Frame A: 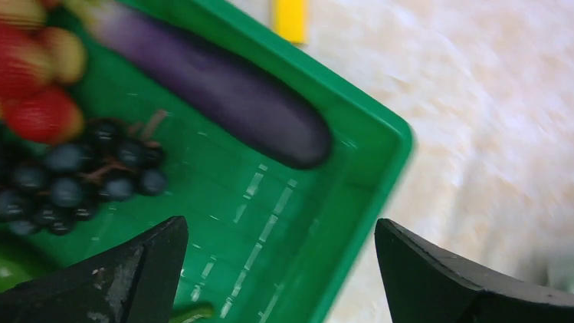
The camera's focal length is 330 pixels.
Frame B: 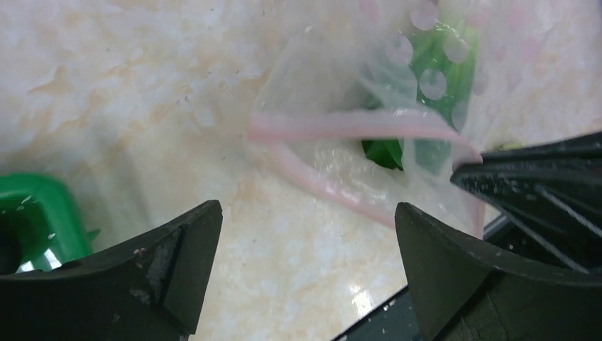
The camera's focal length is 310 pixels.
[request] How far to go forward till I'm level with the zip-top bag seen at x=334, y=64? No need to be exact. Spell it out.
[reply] Seven inches.
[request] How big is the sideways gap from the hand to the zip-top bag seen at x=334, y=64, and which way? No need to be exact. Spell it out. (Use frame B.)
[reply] Right: one inch.
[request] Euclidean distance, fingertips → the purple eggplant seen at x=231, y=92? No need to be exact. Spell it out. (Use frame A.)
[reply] Four inches.
